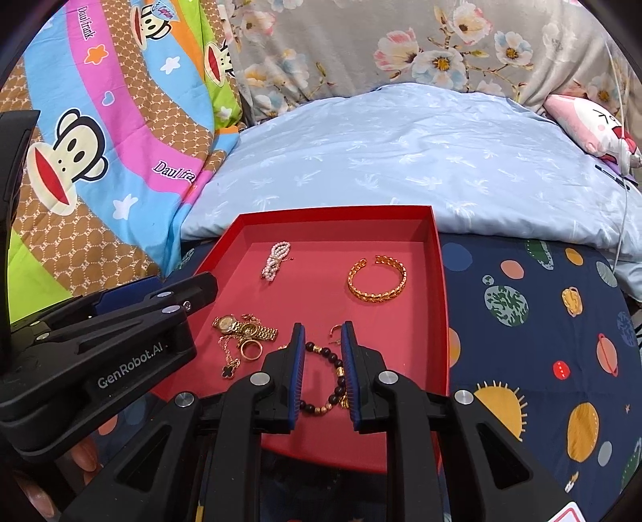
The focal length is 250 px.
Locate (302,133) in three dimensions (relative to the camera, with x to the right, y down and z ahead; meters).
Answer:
(-0.053, -0.359, 0.585)

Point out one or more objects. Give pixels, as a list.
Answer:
- dark bead bracelet (326, 353)
- planet-print bedspread (542, 321)

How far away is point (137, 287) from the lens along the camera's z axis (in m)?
0.138

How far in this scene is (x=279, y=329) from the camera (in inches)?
9.08

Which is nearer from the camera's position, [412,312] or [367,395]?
[367,395]

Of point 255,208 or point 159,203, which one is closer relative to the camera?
point 255,208

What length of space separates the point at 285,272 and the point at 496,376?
0.241m

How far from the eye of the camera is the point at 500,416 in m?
0.125

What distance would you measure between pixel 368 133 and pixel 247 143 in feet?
1.168

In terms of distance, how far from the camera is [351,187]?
32.7cm

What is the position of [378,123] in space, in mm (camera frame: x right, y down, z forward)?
(145, -383, 555)

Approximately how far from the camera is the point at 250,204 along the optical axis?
0.346m

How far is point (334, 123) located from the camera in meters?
0.614

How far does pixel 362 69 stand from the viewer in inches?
28.10

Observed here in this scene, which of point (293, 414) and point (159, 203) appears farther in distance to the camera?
point (159, 203)

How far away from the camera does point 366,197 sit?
11.87 inches

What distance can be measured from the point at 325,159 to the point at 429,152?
0.188 m

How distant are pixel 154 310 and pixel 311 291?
18.5cm
